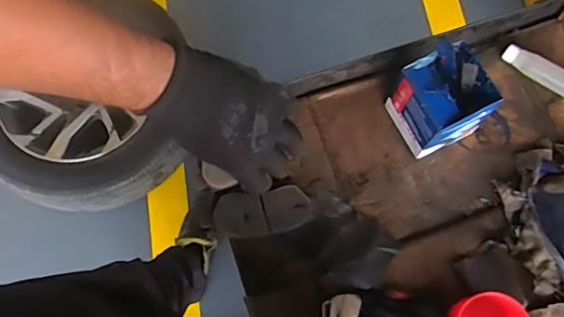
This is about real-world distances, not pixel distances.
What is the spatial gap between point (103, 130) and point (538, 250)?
1053 mm

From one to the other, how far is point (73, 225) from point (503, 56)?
3.933 ft

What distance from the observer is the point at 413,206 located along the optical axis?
56.9cm

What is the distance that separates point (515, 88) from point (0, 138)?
119.0cm

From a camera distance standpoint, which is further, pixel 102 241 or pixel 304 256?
pixel 102 241

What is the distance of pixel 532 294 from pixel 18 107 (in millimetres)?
1241

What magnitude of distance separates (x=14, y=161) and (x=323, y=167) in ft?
3.288

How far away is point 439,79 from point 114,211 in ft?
3.634

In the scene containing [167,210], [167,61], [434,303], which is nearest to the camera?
[167,61]

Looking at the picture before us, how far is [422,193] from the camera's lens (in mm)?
575

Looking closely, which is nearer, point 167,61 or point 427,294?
point 167,61

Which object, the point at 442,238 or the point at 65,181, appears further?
the point at 65,181

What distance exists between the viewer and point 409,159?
58.7cm

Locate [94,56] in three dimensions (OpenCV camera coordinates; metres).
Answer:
(-0.125, -0.068, 0.349)

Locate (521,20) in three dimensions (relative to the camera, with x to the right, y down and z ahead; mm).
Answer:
(291, -167, 636)

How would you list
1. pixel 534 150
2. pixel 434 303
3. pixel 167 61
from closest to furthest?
pixel 167 61 → pixel 434 303 → pixel 534 150

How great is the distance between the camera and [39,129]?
130.1cm

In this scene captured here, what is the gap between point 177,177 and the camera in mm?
1408

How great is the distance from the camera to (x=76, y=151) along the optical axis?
1.283m

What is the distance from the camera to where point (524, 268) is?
0.538 metres

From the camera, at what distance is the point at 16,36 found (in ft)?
1.035

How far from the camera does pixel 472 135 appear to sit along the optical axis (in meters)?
0.604

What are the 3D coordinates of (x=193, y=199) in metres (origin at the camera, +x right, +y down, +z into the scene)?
(-0.228, 0.104, 1.341)
